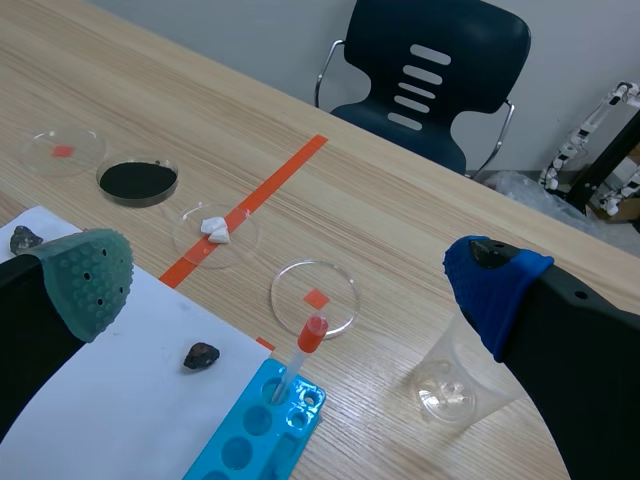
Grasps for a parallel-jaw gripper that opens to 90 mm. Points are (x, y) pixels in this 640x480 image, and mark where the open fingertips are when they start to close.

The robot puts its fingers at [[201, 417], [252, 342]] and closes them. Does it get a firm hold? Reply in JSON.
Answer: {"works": false, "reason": "misses"}

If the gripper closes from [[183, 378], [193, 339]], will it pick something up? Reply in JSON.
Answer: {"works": true}

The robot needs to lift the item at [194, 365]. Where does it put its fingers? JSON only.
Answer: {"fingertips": [[195, 383], [209, 338]]}

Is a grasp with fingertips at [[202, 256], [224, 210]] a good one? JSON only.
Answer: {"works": true}

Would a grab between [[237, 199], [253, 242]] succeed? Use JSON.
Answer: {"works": false, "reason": "misses"}

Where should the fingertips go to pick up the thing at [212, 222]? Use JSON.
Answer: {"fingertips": [[192, 237], [236, 229]]}

